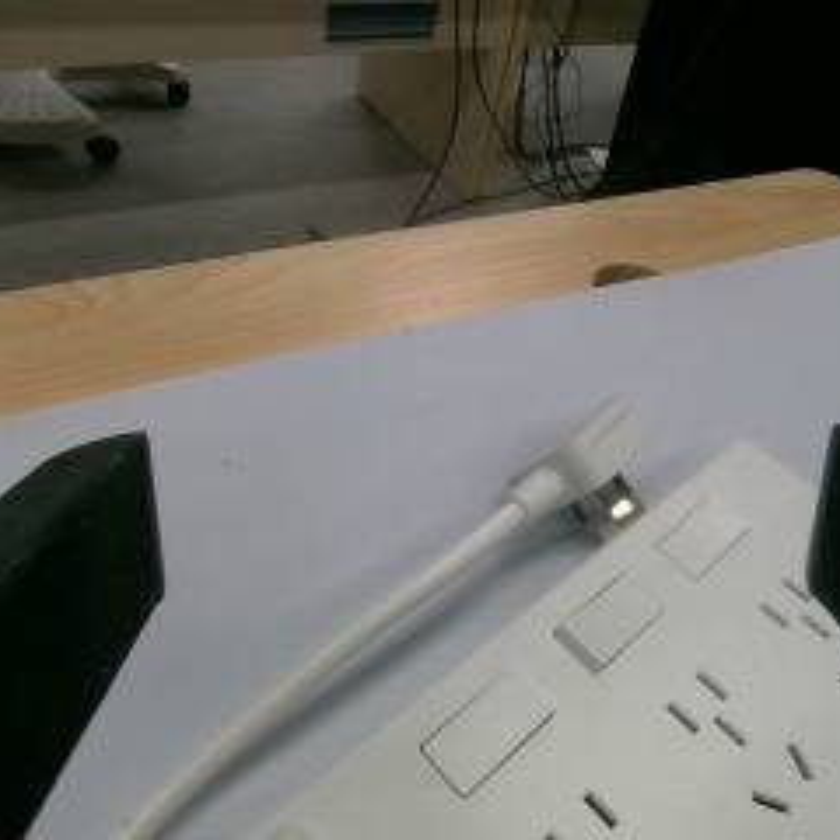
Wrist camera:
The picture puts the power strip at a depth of 6.9 inches.
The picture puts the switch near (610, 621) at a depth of 7.4 inches.
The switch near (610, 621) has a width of 0.5 inches.
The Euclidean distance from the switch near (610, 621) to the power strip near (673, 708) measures 0.9 inches.
